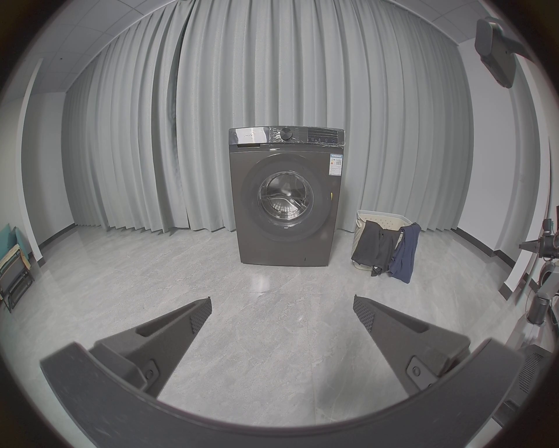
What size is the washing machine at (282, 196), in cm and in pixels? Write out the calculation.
Actual size: about 58.1 cm
Endpoints: (232, 196), (339, 196)
Size in pixels = 339 - 232 = 107 px
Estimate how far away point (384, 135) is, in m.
1.035
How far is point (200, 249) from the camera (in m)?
1.161
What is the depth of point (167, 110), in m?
0.944
